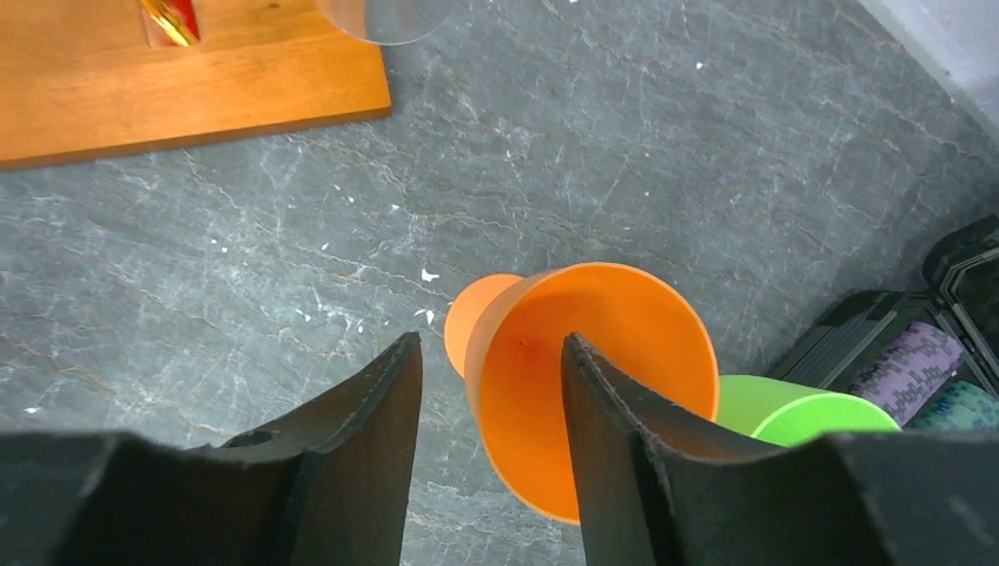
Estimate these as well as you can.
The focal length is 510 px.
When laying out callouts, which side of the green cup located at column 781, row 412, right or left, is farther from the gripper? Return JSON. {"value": "right"}
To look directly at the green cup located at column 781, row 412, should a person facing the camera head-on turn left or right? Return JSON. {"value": "left"}
